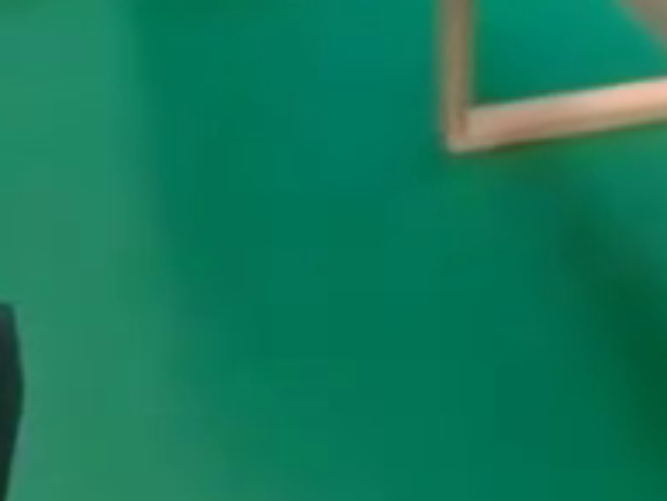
> The spot at <298, 357> from the spot at <513, 357>, distance? Measure in inches. Roughly is fine.
3 in
> Quick one: the spot at <340, 298> nearer the lens than the spot at <444, 454>? (Y/N)
N
> The spot at <298, 357> is how far from the camera? Measure in inches. Roughly is fine.
16 in
> Give me the depth of the spot at <513, 357>. Measure in inches. Roughly is fine.
16 in
> The spot at <84, 340> vs the spot at <364, 181>, which is nearer the lens?
the spot at <84, 340>
> How far from the camera would you say the spot at <627, 274> is? Measure in inches. Roughly is fine.
17 in
